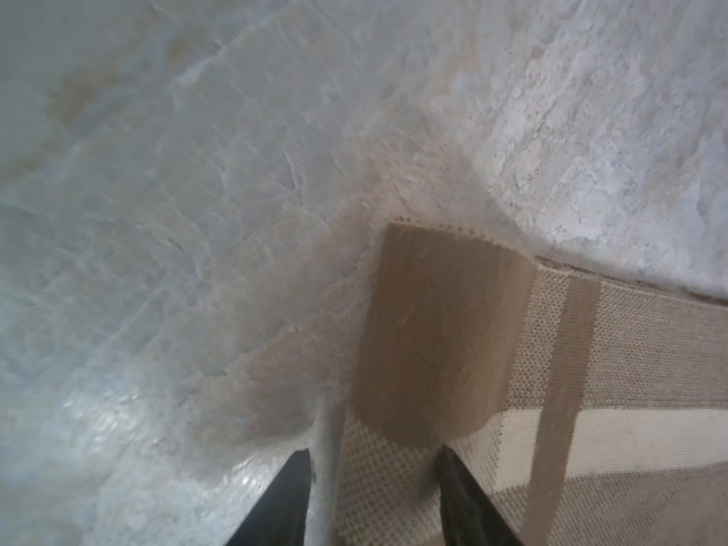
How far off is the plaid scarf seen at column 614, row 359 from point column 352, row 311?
Roughly 13.3 centimeters.

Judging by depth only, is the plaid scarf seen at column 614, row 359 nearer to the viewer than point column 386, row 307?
No

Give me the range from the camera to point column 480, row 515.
6.3 centimeters or so.

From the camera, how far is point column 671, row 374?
Approximately 15.6 centimeters.

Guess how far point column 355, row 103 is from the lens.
9.6 centimeters, roughly.

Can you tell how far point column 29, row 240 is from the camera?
Looks like 7.8 centimeters.

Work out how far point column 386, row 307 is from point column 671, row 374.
Around 17.6 centimeters, point to point.

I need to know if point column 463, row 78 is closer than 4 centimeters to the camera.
No

